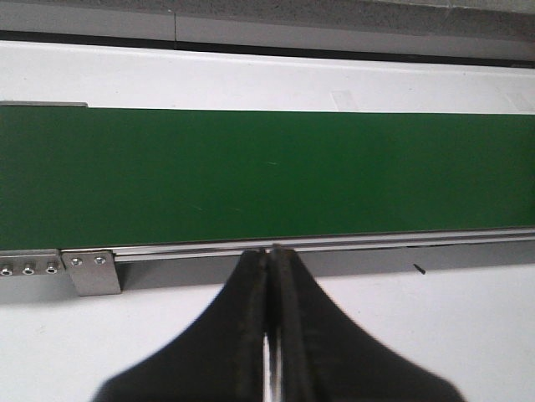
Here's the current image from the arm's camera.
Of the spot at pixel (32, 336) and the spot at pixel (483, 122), the spot at pixel (32, 336) is lower.
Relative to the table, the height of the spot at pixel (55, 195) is 6.7 cm.
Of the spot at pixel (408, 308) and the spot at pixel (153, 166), the spot at pixel (153, 166) is higher.
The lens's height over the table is 33.9 cm.
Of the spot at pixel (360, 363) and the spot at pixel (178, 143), the spot at pixel (360, 363) is higher.
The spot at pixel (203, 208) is 6.8 cm above the table.
